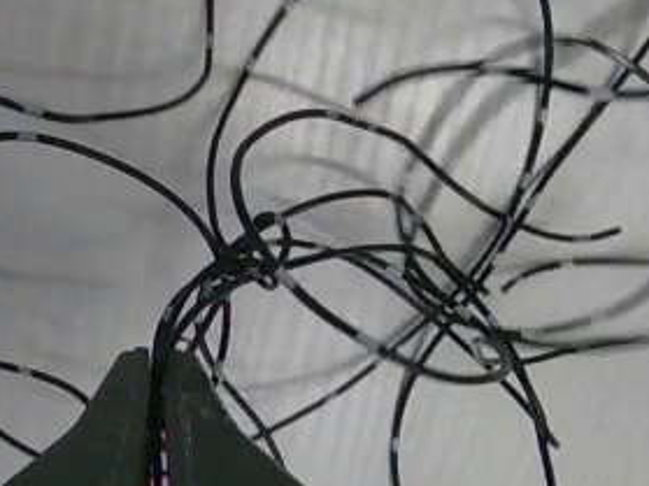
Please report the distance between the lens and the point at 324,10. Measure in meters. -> 0.176 m
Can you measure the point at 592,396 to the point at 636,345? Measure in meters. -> 0.014 m
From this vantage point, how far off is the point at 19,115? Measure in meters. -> 0.169 m
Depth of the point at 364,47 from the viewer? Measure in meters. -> 0.179 m
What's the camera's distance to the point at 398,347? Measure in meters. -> 0.198 m
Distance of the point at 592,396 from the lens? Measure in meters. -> 0.210 m
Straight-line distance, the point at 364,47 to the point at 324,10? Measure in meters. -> 0.010 m
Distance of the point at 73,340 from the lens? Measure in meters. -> 0.183 m
